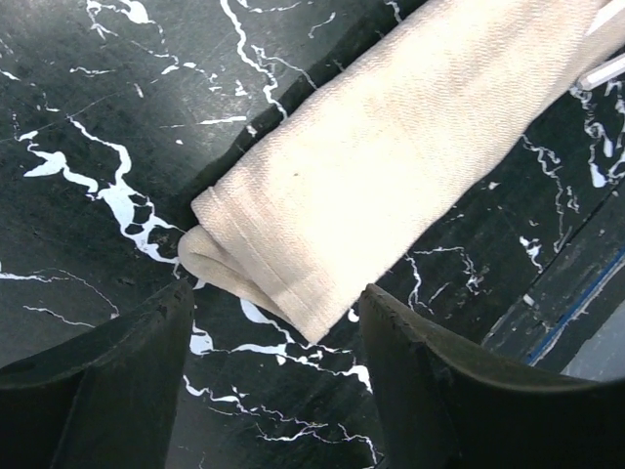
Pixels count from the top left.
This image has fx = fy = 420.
Depth-wise, the surface at (157, 267) exceeds the surface at (10, 103) by 0.043 m.
Depth-wise, the surface at (567, 244) exceeds the surface at (316, 257) by 0.138 m.
From the viewpoint of this photo, the surface at (235, 260) is 0.165 m away.
Seen from the camera, the surface at (104, 89) lies at a depth of 0.134 m.
The Euclidean distance from the surface at (567, 244) to the surface at (157, 267) measures 0.277 m.
The surface at (450, 143) appears at a camera distance of 0.176 m.
The surface at (235, 260) lies at a distance from the surface at (450, 143) of about 0.099 m.
